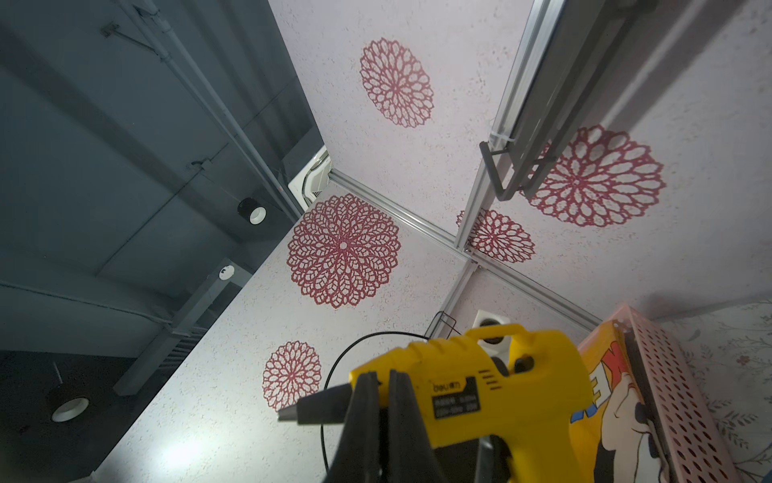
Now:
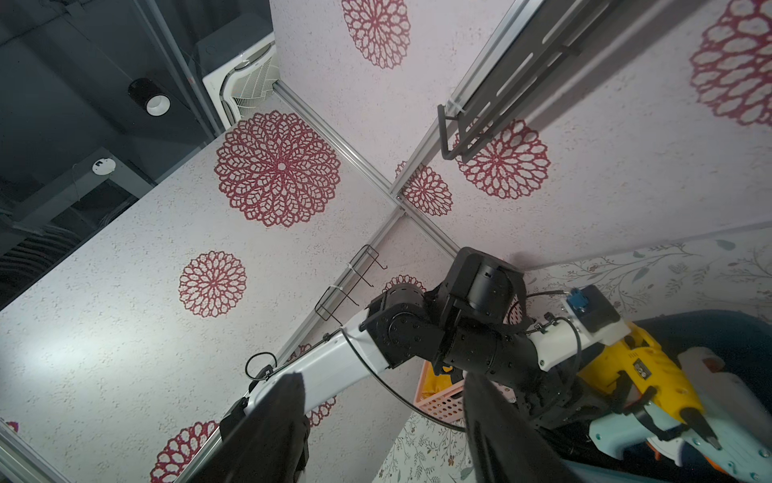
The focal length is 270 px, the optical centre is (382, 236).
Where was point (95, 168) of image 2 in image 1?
[221, 275]
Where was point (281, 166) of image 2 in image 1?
[343, 245]
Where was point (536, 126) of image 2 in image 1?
[622, 127]
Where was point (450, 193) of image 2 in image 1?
[527, 233]
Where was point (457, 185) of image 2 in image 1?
[534, 223]
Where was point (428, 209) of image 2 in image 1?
[506, 256]
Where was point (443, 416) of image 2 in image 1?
out of view
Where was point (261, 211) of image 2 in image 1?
[329, 293]
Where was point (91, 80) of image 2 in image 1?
[217, 209]
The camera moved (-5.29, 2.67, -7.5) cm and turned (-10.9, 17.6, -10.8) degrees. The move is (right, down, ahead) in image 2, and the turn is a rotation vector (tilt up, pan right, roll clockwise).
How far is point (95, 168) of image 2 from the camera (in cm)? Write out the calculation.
Match in image 1: (221, 275)
Lens distortion: small
Corrected for the turn = (221, 275) rotated by (10.9, -17.6, 10.8) degrees = (77, 178)
Disparity in x = 77 - 95 = -18 px
Pixels from centre = 77 - 382 = -305 px
Depth = (focal length · move right - pixels from centre · move ahead) / disparity = (270 · (-5.29) - (-305) · (-7.5)) / (-18) = (-1428.3 - 2287.5) / (-18) = -3715.8 / (-18) = 206.4 cm
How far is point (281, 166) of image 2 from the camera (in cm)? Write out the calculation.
Match in image 1: (343, 245)
Lens distortion: small
Corrected for the turn = (343, 245) rotated by (10.9, -17.6, 10.8) degrees = (254, 175)
Disparity in x = 254 - 281 = -27 px
Pixels from centre = 254 - 382 = -128 px
Depth = (focal length · move right - pixels from centre · move ahead) / disparity = (270 · (-5.29) - (-128) · (-7.5)) / (-27) = (-1428.3 - 960) / (-27) = -2388.3 / (-27) = 88.5 cm
